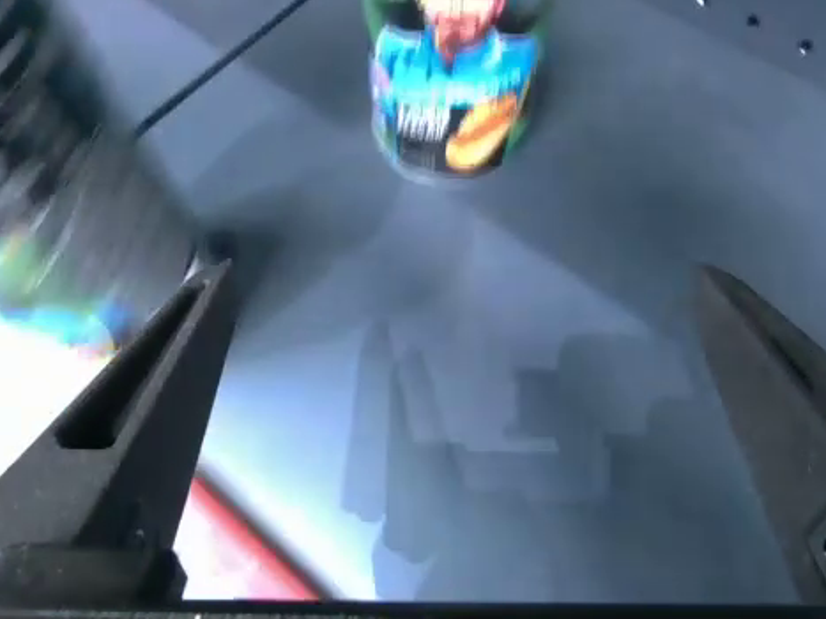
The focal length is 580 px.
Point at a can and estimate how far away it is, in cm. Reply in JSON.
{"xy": [455, 29], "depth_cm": 17.6}
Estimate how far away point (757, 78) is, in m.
0.265
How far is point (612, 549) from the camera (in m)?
0.183
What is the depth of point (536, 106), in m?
0.257
